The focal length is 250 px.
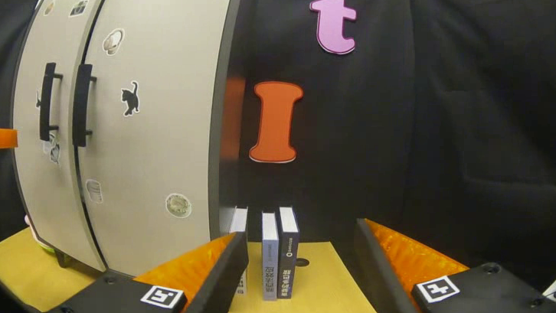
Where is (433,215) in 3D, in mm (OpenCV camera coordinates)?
(610, 290, 811)

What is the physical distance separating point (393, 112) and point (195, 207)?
845mm

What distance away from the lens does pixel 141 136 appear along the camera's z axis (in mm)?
360

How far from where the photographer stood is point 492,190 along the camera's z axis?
0.59 metres

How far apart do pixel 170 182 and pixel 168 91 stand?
16.7cm

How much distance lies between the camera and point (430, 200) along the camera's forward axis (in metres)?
0.83

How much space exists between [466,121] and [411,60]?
402 millimetres

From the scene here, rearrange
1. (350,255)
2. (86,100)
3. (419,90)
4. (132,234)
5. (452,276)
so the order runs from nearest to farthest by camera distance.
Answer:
(452,276) < (86,100) < (132,234) < (419,90) < (350,255)

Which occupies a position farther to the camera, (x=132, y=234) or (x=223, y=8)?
(x=132, y=234)

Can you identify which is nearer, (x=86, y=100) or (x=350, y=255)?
(x=86, y=100)

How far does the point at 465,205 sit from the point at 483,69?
1.861 ft

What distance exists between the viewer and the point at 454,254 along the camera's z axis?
0.69m

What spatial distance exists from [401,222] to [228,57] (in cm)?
101.7

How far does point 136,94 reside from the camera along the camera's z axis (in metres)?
0.34

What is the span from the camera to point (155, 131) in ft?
1.18

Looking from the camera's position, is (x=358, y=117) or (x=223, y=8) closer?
(x=223, y=8)

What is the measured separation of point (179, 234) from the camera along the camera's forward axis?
1.313ft

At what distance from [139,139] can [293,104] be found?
0.61 meters

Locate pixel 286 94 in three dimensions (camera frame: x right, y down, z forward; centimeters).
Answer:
(3.1, -25.2, 85.2)

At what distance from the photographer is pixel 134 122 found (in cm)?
35.4

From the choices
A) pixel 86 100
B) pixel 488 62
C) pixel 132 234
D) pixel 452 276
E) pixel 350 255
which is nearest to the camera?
pixel 452 276

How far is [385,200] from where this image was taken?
3.158ft

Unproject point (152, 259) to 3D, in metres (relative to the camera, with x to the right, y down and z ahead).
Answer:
(-0.259, 0.247, 0.416)
